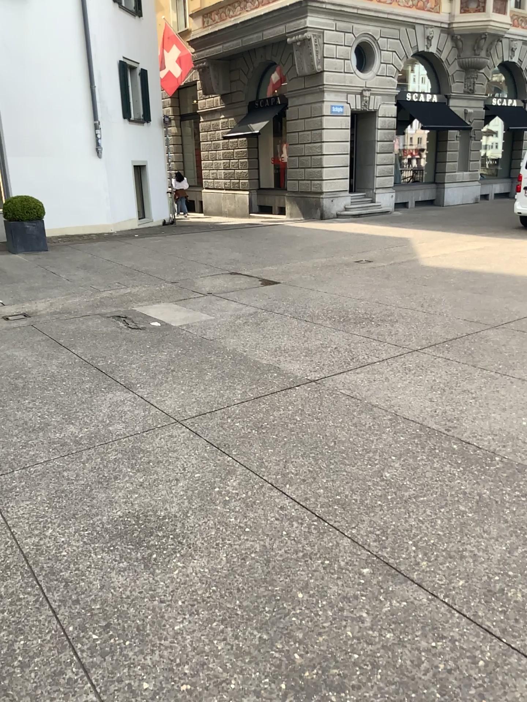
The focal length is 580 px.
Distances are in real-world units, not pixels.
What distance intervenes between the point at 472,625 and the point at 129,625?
1.15 metres

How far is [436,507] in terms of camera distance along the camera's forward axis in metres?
2.59

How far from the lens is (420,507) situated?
2.60 metres

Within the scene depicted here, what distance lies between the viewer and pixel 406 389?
12.9 ft

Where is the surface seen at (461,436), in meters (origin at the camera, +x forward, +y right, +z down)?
(3.25, 1.11, 0.52)

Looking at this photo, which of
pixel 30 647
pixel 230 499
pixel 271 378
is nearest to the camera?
pixel 30 647

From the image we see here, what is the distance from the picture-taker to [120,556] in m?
2.33

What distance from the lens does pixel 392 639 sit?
6.19ft

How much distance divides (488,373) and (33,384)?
3.30 m

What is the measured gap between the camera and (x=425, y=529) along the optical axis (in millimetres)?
2439

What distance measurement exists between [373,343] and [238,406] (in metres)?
1.63

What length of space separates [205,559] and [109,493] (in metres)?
0.72

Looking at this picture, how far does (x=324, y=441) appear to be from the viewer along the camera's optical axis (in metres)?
3.26

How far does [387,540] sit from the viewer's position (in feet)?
7.82

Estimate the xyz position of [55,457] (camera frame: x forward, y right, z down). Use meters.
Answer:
(3.16, -1.12, 0.62)

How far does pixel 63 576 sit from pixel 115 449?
3.43ft

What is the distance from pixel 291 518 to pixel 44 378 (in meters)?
2.57

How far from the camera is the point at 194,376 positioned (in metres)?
4.32

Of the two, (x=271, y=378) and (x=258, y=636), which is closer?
(x=258, y=636)

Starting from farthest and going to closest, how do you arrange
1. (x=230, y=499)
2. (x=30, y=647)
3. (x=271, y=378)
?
(x=271, y=378), (x=230, y=499), (x=30, y=647)

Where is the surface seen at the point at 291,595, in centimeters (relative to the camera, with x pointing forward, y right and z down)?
(209, 10, 90)

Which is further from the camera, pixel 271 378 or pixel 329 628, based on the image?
pixel 271 378
